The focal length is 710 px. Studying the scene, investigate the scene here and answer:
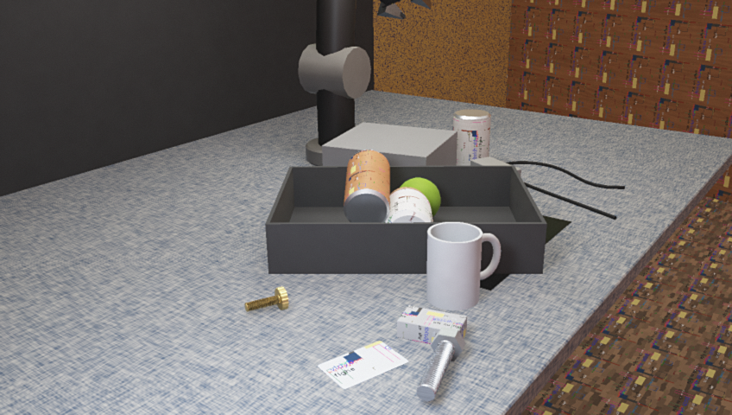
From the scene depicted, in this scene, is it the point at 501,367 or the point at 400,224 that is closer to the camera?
the point at 501,367

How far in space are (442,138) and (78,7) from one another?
736 mm

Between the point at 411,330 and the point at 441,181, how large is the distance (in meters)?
0.434

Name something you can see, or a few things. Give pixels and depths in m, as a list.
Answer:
- bolt (440, 361): 0.733 m
- mug (457, 264): 0.859 m
- can (367, 188): 0.987 m
- box (427, 323): 0.809 m

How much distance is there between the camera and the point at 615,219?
1.158m

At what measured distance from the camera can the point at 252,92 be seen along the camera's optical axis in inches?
69.46

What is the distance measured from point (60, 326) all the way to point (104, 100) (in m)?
0.698

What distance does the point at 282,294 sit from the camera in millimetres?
877

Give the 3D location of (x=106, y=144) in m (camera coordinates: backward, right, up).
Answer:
(-1.459, -0.536, 0.129)

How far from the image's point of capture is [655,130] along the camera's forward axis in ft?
5.520

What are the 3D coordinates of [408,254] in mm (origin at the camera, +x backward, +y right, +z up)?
(-970, 59, -65)

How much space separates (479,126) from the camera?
1371 mm

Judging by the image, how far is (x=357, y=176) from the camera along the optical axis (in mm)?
1018

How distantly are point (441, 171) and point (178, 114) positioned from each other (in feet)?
2.284

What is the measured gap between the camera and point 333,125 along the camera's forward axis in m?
1.430

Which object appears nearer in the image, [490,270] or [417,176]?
[490,270]

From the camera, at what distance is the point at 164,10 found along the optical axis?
1507 mm

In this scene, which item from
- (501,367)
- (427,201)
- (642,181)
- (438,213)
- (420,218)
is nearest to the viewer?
(501,367)
